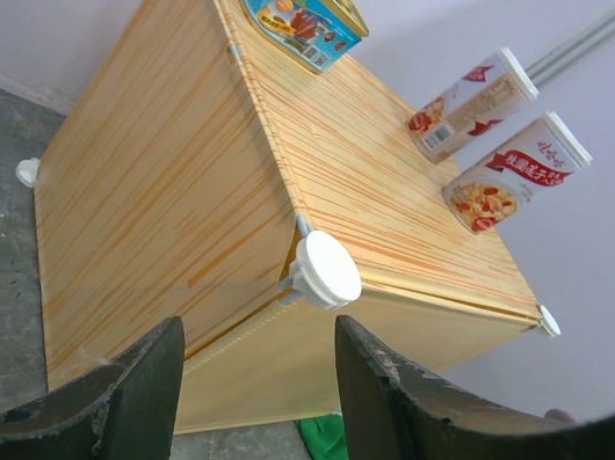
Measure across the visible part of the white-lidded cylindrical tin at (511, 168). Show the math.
Physical size ≈ 6.1 cm
Edges: (498, 148), (531, 199)
Size in the image = sqrt((531 - 498)^2 + (199 - 148)^2) = 61 px
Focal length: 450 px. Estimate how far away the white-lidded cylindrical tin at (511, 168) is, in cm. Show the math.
Distance = focal length * physical size / size in the image = 450 * 6.1 / 61 = 45.0 cm
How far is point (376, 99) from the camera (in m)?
0.490
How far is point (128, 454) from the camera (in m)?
0.085
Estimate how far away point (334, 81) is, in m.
0.414
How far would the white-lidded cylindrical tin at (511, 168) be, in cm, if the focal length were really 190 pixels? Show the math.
Distance = focal length * physical size / size in the image = 190 * 6.1 / 61 = 19.0 cm
